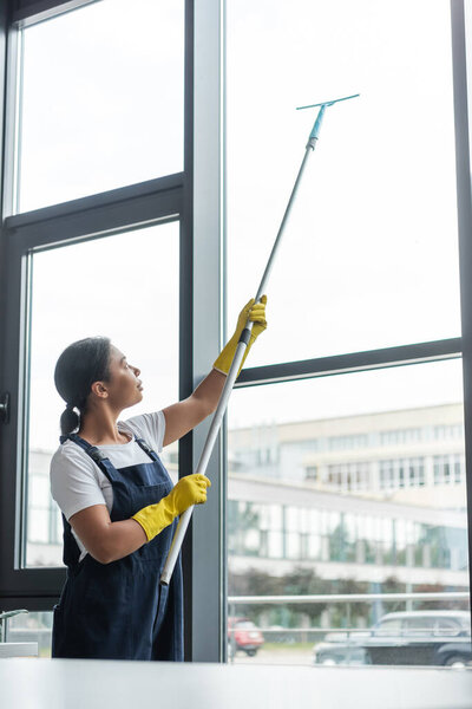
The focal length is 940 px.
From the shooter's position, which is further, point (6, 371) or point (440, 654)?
point (6, 371)

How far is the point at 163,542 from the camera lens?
2184mm

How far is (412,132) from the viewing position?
2289 mm

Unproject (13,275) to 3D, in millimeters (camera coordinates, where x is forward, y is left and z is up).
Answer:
(2914, 691, 244)

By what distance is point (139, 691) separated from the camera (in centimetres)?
49

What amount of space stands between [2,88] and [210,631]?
185 centimetres

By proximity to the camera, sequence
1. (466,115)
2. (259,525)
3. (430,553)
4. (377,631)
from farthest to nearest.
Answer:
(259,525) > (430,553) > (377,631) > (466,115)

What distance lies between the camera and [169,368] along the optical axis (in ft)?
8.42

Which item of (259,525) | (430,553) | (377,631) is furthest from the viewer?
(259,525)

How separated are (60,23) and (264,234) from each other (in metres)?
1.15

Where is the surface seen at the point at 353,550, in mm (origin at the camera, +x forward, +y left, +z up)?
(5707, -714, -1188)

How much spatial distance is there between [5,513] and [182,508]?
0.88 metres

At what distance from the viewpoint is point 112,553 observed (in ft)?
6.61

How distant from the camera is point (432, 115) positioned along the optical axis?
7.44 ft

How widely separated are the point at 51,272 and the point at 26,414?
44 centimetres

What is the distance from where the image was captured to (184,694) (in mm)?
494

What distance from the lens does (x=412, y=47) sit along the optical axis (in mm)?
2326

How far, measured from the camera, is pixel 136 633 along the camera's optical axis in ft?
6.82

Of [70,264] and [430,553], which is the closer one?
[70,264]

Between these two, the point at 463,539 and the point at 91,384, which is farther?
the point at 463,539

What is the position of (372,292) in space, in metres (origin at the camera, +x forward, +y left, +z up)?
(2.30, -0.33, 0.15)

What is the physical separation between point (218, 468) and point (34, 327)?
819mm

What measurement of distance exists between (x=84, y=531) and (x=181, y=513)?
0.23 m
